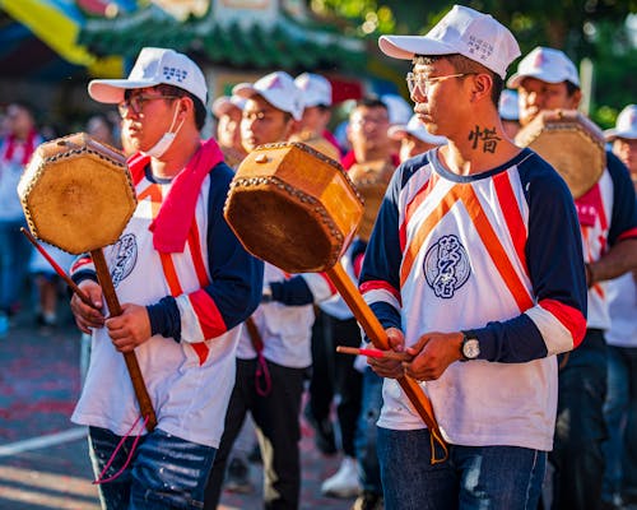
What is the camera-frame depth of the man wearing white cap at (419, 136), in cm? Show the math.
Edges: (399, 161), (446, 140)
Real size across the view ~ 29.4 cm
Size in pixels = sqrt((446 - 399)**2 + (161 - 140)**2) = 51 px
Focal length ~ 1170 px
Depth = focal length * real size / size in pixels = 1170 * 29.4 / 51 = 674.5 cm
